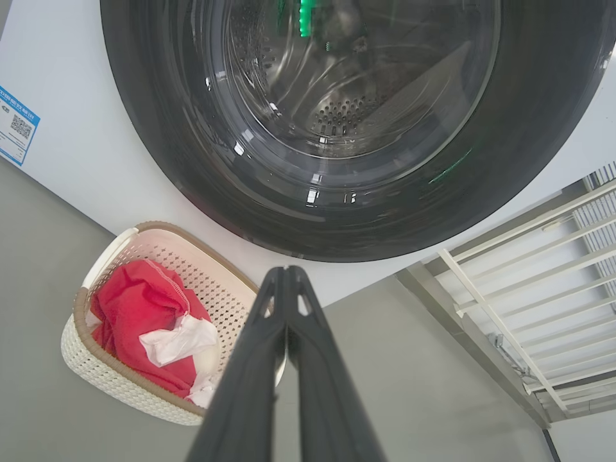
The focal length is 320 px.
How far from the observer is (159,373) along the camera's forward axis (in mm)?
387

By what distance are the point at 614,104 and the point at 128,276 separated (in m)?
0.609

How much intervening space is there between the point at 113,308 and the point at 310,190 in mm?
299

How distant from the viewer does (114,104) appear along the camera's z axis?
1.188 ft

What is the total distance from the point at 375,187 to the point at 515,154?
149 millimetres

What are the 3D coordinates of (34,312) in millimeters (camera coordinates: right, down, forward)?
(-362, 109, 386)

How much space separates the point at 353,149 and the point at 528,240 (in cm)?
107.7

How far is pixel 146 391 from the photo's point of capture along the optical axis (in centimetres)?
33.0

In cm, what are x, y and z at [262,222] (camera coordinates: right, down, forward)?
(-6.0, -1.1, 41.5)

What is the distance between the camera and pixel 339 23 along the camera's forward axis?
1.093ft

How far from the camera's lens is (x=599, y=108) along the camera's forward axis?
336 millimetres

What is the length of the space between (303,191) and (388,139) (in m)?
0.123

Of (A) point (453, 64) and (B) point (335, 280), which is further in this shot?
(B) point (335, 280)

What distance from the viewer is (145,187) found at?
1.441ft

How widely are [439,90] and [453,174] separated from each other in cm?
9.4

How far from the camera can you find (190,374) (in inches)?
17.20

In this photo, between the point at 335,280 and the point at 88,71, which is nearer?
the point at 88,71

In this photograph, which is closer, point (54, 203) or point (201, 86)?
point (201, 86)

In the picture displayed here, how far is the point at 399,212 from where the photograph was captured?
15.68 inches

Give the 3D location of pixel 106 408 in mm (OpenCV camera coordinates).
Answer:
(-267, 237, 398)

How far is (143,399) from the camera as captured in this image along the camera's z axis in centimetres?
34.6
